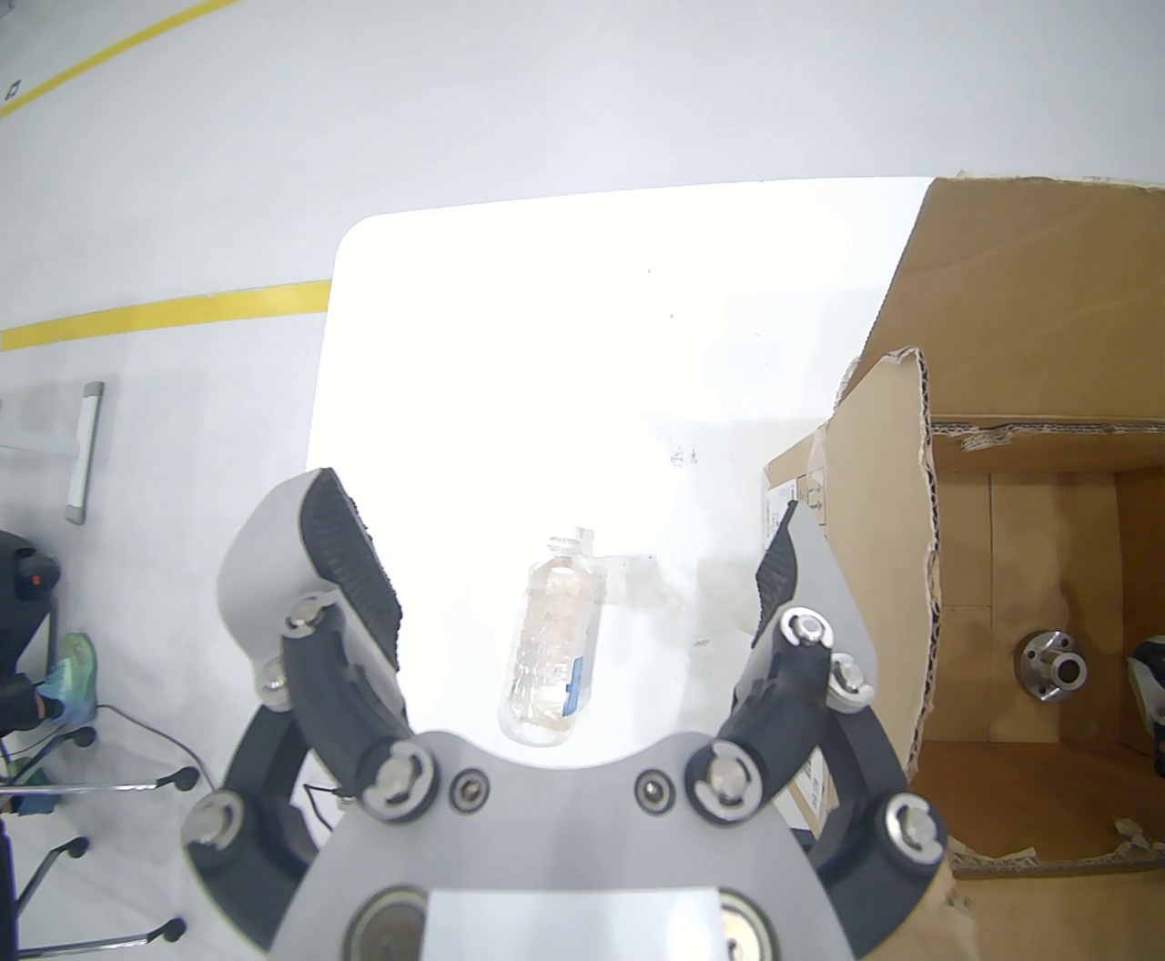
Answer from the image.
Sweeping sideways from the photo's centre, which direction gets you to the box @ (980,481) before you hit the edge, left or right? right
If you cut the picture in two and binned the half without the box @ (980,481), which half, right or left, did you bin? left
